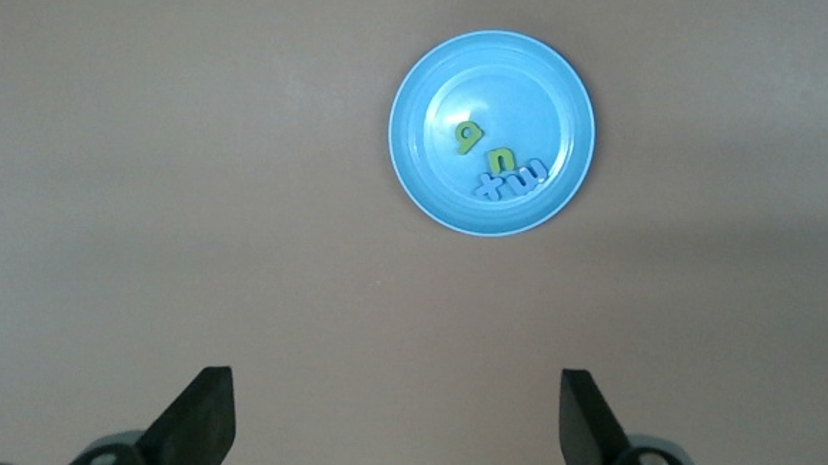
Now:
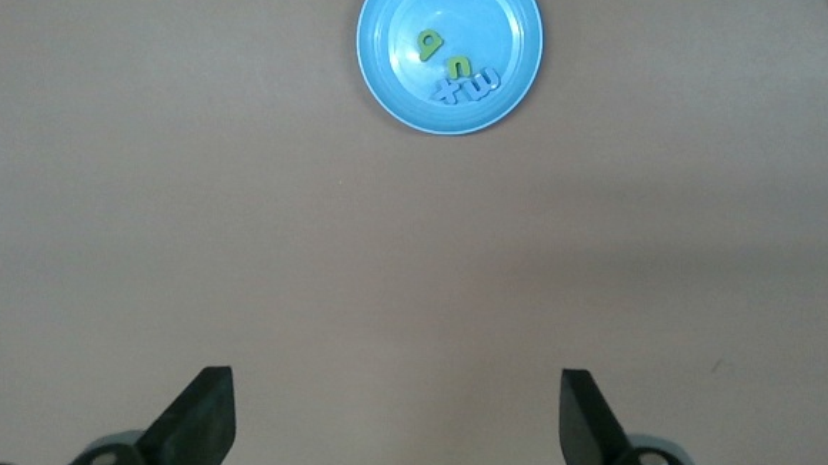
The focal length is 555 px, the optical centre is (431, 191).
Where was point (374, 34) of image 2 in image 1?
[408, 127]
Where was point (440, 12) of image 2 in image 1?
[480, 101]
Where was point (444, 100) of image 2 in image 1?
[486, 196]
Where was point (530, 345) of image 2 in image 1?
hidden
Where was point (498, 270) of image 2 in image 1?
[549, 378]
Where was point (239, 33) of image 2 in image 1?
[270, 126]
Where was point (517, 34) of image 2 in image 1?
[566, 125]
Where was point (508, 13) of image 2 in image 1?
[556, 101]
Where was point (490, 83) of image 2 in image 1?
[536, 177]
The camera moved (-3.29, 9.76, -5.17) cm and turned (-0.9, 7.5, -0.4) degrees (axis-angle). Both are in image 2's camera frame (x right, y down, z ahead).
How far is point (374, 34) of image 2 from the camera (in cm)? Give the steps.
In image 1: (408, 127)
Lens distortion: small
Without the rotation = (408, 127) rotated by (0.9, -7.5, 0.4) degrees = (335, 117)
Parallax in y = 117 - 34 = 83 px
Pixels from centre = 117 - 191 = -74 px
Depth = (focal length * move down - pixels from centre * move ahead) / parallax = (555 * 9.76 - (-74) * (-5.17)) / 83 = (5416.8 - 382.58) / 83 = 5034.22 / 83 = 60.7 cm
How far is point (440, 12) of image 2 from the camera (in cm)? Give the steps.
In image 1: (480, 101)
Lens distortion: small
Without the rotation = (480, 101) rotated by (0.9, -7.5, 0.4) degrees = (408, 92)
Parallax in y = 92 - 12 = 80 px
Pixels from centre = 92 - 191 = -99 px
Depth = (focal length * move down - pixels from centre * move ahead) / parallax = (555 * 9.76 - (-99) * (-5.17)) / 80 = (5416.8 - 511.83) / 80 = 4904.97 / 80 = 61.3 cm
